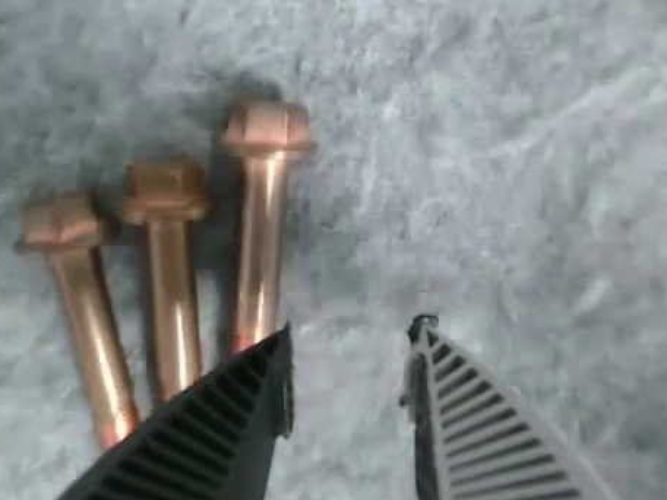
Query: Estimate the camera's range to the spot at pixel (372, 233).
Options: 5.5 inches | 10.5 inches
Result: 5.5 inches
Query: Is the spot at pixel (135, 496) nearer the camera than the spot at pixel (373, 259) is?
Options: Yes | No
Result: Yes
Query: Please report the distance between the lens and the spot at pixel (524, 67).
Options: 2.5 inches | 5.2 inches
Result: 5.2 inches
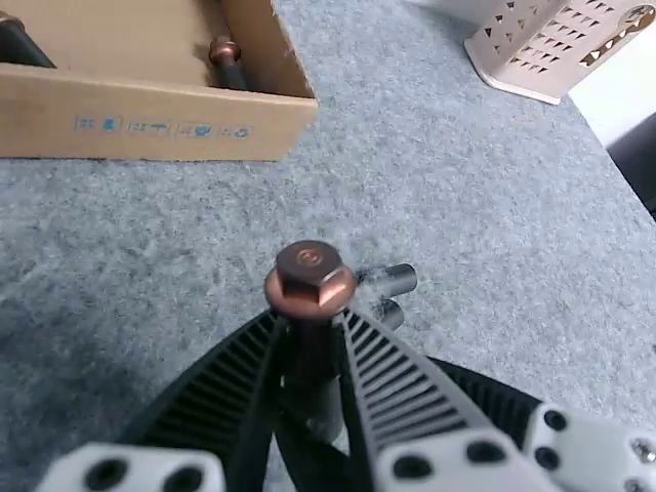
Query: Estimate the camera's range to the spot at pixel (90, 463).
Options: 1.4 inches | 2.8 inches
Result: 2.8 inches
Query: Is the spot at pixel (652, 365) nearer the camera than the spot at pixel (154, 98) is?
Options: Yes | No
Result: No
Query: Please report the distance between the lens and the spot at pixel (536, 148).
Options: 19.2 inches | 31.1 inches
Result: 19.2 inches
